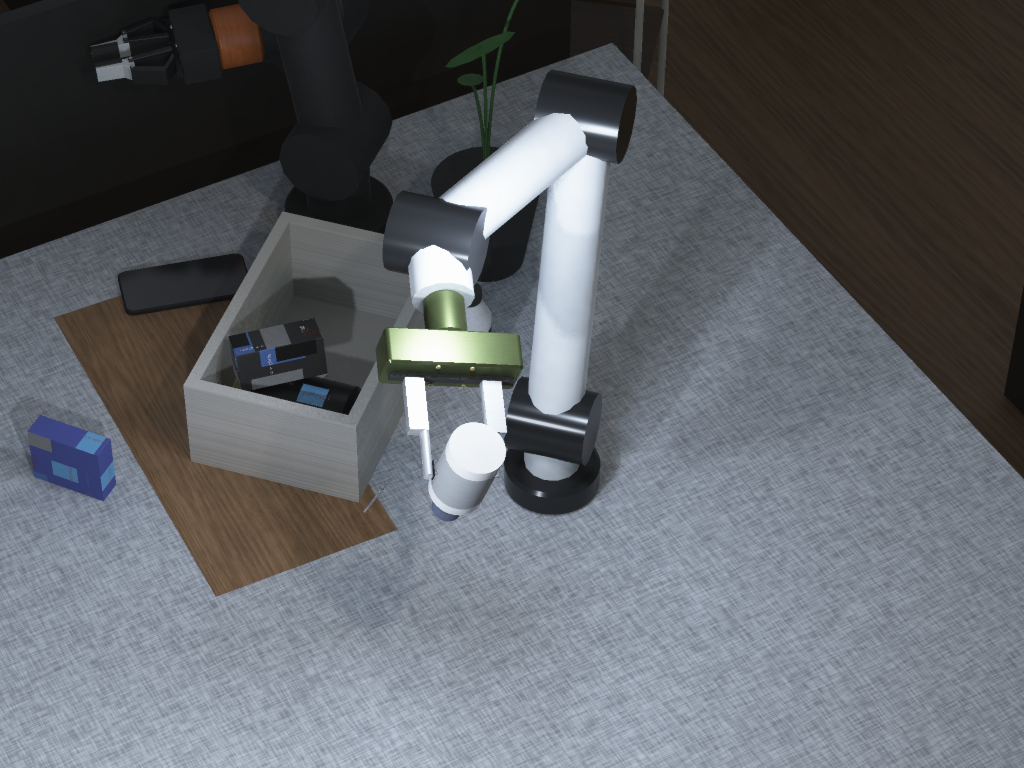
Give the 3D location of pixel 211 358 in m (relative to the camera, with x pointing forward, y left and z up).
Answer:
(3.225, 0.330, 0.028)

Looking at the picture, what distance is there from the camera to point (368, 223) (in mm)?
3513

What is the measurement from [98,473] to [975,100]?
7.483 ft

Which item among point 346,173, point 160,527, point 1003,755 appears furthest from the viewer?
point 346,173

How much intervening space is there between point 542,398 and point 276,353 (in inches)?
11.88

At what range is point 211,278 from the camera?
11.418ft

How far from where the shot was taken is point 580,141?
2.972 meters

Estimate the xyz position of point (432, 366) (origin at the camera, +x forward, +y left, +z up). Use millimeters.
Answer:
(2833, 77, 17)

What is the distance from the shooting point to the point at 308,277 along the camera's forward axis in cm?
344.0

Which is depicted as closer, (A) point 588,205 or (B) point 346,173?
(A) point 588,205

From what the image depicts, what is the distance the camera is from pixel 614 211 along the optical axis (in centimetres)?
358.4

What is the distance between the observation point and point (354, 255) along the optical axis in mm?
3391

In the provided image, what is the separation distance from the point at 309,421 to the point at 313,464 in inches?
2.64

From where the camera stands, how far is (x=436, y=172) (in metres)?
3.454

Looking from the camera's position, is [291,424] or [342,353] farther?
[342,353]

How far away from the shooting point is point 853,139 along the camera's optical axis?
16.238 feet

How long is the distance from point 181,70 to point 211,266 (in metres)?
0.237
